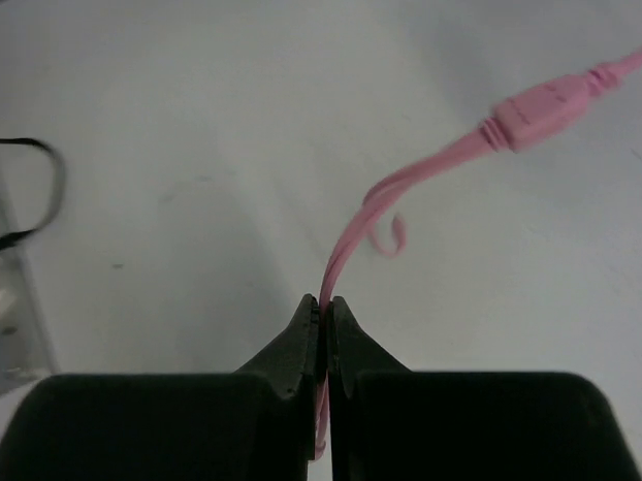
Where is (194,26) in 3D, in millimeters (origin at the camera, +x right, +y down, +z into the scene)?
(-117, -199, 376)

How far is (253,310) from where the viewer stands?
11.68 inches

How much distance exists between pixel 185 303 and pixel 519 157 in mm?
289

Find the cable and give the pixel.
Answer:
[354,234]

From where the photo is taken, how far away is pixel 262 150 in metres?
0.337

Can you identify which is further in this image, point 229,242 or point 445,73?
point 445,73

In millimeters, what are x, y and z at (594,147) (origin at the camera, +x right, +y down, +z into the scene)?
(227, -78, 331)

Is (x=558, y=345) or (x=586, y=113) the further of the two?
(x=586, y=113)

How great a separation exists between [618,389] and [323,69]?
0.338m

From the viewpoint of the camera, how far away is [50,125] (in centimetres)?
34.7

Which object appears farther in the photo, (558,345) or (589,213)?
(589,213)

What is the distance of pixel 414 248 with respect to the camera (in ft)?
1.012

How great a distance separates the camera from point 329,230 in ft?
1.030

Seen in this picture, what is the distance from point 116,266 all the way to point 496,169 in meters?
0.309

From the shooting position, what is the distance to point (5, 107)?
35.3 centimetres

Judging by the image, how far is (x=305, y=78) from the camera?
357 millimetres

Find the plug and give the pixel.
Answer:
(535, 107)

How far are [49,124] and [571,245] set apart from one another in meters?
0.439

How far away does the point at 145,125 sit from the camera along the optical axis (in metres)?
0.346
